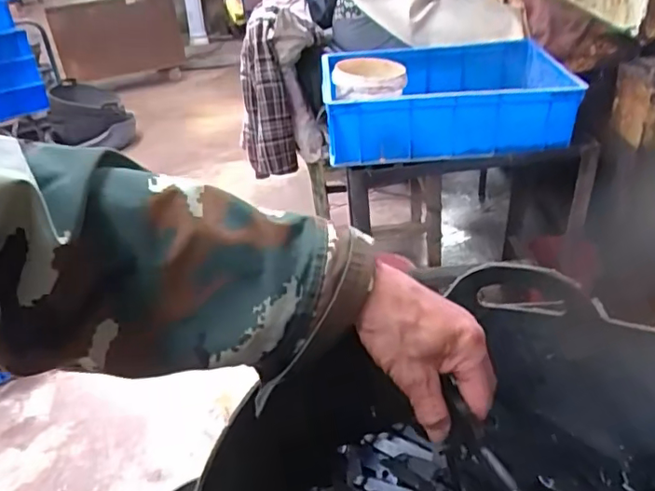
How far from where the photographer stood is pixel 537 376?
0.537m

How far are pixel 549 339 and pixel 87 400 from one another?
153.8cm

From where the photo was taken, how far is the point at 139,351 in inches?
13.76

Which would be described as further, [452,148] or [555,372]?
[452,148]

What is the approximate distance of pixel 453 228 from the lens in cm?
226.5

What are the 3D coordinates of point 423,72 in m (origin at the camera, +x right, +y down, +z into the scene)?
(0.233, -0.420, 1.331)

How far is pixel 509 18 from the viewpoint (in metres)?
1.447

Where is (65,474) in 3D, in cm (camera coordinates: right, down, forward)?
(-66.8, 58.5, 140.5)

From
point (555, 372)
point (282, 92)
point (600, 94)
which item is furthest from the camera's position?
point (600, 94)

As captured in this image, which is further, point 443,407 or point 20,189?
point 443,407

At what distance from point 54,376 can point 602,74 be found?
2002 mm

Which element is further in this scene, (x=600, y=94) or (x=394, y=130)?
(x=600, y=94)

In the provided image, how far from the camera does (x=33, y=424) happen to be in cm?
158.8

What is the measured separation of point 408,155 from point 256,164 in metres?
0.602

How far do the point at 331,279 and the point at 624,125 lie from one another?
1.367 metres

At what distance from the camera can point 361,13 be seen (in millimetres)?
1456

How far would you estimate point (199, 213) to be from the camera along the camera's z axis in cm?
33.3

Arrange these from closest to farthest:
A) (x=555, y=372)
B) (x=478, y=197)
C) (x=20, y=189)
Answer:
(x=20, y=189) < (x=555, y=372) < (x=478, y=197)

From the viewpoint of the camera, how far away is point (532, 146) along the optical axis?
1.136 metres

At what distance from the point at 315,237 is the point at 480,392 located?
0.508ft

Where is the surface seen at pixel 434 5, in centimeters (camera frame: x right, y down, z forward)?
(27.1, -60.8, 138.7)

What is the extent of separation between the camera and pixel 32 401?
1668 mm

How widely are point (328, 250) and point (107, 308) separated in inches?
5.49
